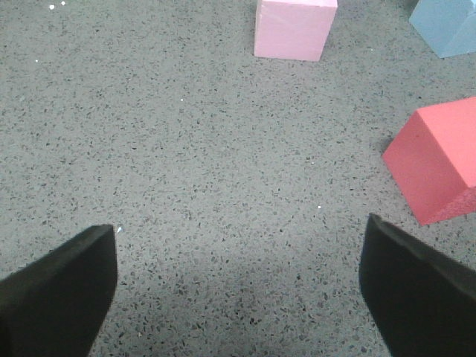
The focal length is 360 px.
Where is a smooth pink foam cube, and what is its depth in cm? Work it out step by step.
Pixel: (430, 158)
Edge pixels: (429, 106), (429, 223)
Size in pixels = 223 - 106 = 117 px
Physical size ~ 8.1 cm
Distance from the camera = focal length * physical size / size in pixels = 360 * 8.1 / 117 = 24.9 cm
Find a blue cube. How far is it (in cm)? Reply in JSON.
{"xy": [445, 22], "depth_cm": 34.8}
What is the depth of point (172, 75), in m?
0.327
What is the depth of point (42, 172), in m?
0.268
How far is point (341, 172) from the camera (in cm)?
28.5
